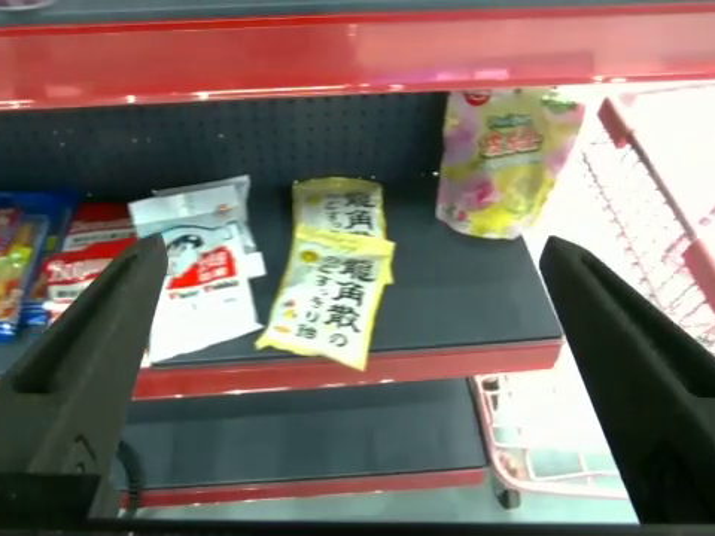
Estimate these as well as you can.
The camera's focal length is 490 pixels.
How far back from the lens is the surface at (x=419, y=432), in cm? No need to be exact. approximately 95 cm
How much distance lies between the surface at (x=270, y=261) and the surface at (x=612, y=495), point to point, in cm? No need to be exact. approximately 75 cm
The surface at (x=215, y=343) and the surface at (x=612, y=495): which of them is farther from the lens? the surface at (x=612, y=495)
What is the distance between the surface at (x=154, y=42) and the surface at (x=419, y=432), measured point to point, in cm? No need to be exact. approximately 85 cm
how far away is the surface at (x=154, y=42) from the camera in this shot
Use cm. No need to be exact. approximately 25 cm
